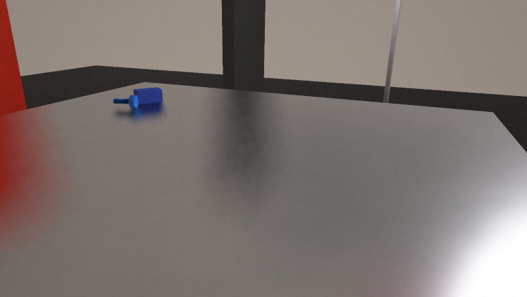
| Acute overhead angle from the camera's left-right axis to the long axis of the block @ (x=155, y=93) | 34 degrees |
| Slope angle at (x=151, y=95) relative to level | 90 degrees |
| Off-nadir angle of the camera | 71 degrees |
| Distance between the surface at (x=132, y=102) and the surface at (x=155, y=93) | 8 cm |
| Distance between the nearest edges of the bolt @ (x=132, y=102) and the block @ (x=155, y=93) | 2 cm |
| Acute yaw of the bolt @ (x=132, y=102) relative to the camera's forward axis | 86 degrees |
